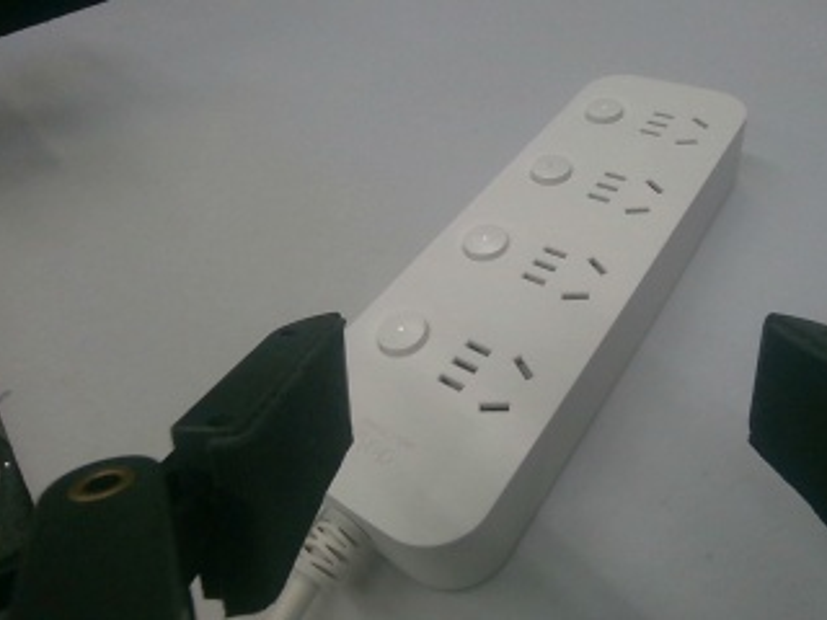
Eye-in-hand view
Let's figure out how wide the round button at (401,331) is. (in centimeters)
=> 1.4
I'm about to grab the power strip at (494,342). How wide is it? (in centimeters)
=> 7.1
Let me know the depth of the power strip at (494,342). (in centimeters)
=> 15.4
